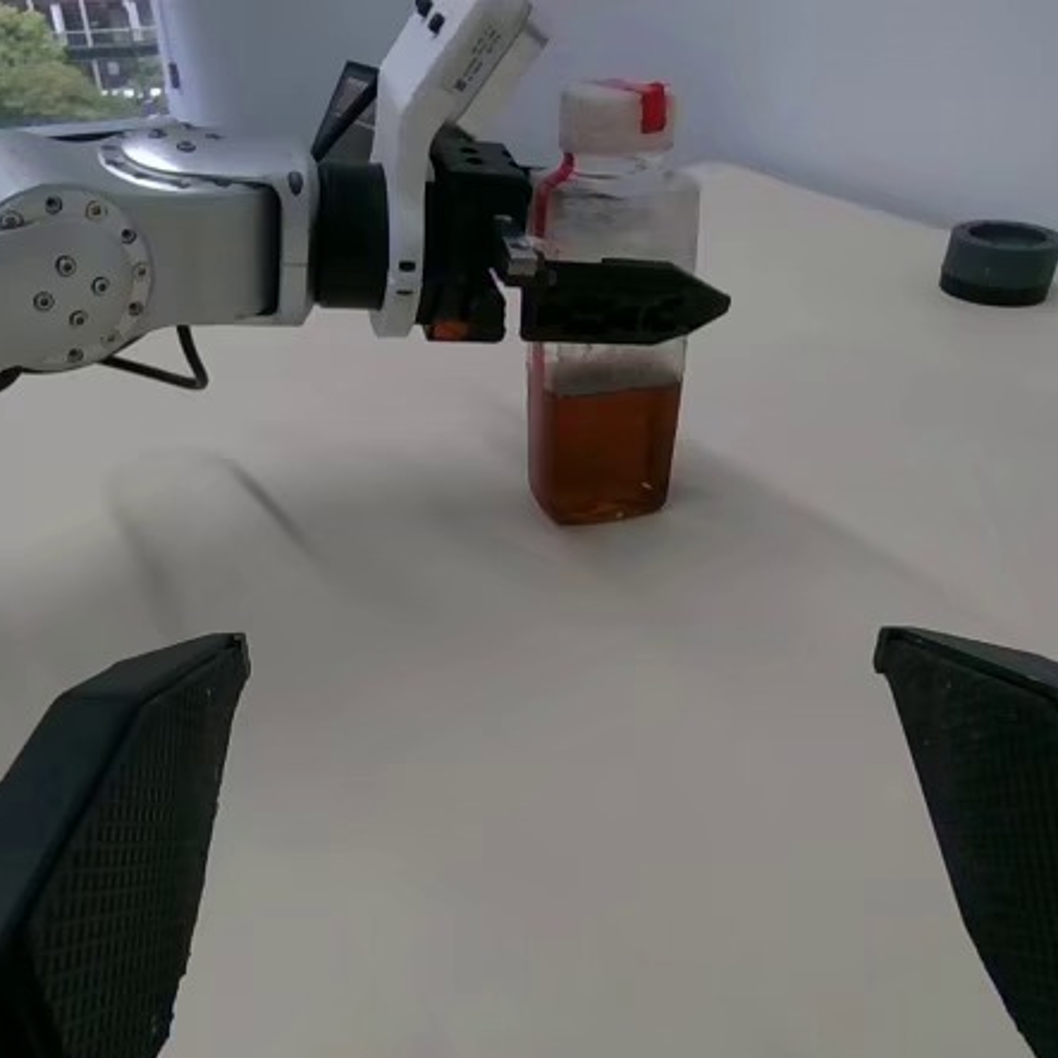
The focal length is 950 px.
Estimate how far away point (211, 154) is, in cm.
30.6
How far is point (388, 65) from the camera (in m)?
0.312
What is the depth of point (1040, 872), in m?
0.076
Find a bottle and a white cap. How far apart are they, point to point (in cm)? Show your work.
Bottle: pixel (612, 204), depth ≈ 33.1 cm
White cap: pixel (612, 118), depth ≈ 32.2 cm
Difference in the image plane ≈ 2.6 cm
Depth difference = 33.1 - 32.2 = 0.9 cm
Distance = √(difference in the image plane² + depth difference²) = √(2.6² + 0.9²) = 2.8 cm
